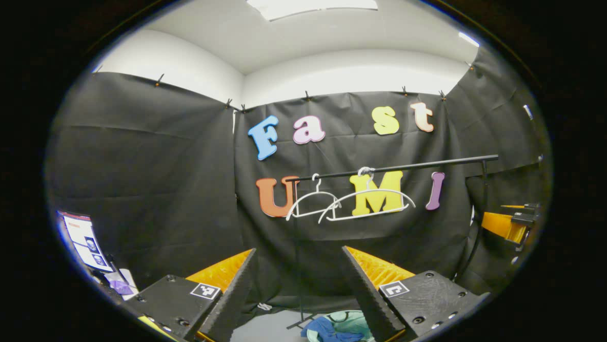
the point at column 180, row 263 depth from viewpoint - 0.55m
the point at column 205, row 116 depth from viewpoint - 0.92m
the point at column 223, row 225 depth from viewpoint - 0.90m
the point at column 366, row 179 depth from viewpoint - 0.92m
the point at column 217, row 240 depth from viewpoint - 0.83m
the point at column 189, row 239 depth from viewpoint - 0.67m
